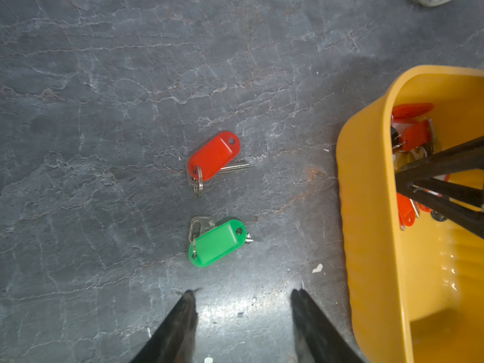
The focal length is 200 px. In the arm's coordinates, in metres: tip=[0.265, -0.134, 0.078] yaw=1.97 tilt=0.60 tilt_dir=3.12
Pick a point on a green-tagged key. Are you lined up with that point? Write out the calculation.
Green-tagged key: at (217, 242)
Spot straight below the gripper: (220, 257)
Gap right in the picture ≈ -0.003 m
Gap up in the picture ≈ 0.012 m
Picture right, in the arm's axes = (cos(yaw), sin(yaw)) = (cos(1.97), sin(1.97)) = (-0.389, 0.921)
Picture up, in the arm's axes = (-sin(yaw), cos(yaw)) = (-0.921, -0.389)
Move = gap right × picture right + gap up × picture up = -0.003 × (-0.389, 0.921) + 0.012 × (-0.921, -0.389) = (-0.010, -0.007) m
Goal = tip + move = (0.265, -0.134) + (-0.010, -0.007) = (0.255, -0.141) m
Length of the move = √((-0.010)² + (-0.007)²) = 0.012 m
Lined up (within 0.02 m)? 0.012 < 0.02, so yes
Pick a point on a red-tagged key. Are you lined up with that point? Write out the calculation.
Red-tagged key: at (215, 155)
Spot straight below the gripper: (220, 257)
Gap right in the picture ≈ -0.005 m
Gap up in the picture ≈ 0.077 m
Picture right, in the arm's axes = (cos(yaw), sin(yaw)) = (cos(1.97), sin(1.97)) = (-0.389, 0.921)
Picture up, in the arm's axes = (-sin(yaw), cos(yaw)) = (-0.921, -0.389)
Move = gap right × picture right + gap up × picture up = -0.005 × (-0.389, 0.921) + 0.077 × (-0.921, -0.389) = (-0.069, -0.035) m
Goal = tip + move = (0.265, -0.134) + (-0.069, -0.035) = (0.196, -0.169) m
Length of the move = √((-0.069)² + (-0.035)²) = 0.077 m
Lined up (within 0.02 m)? 0.077 ≥ 0.02, so no
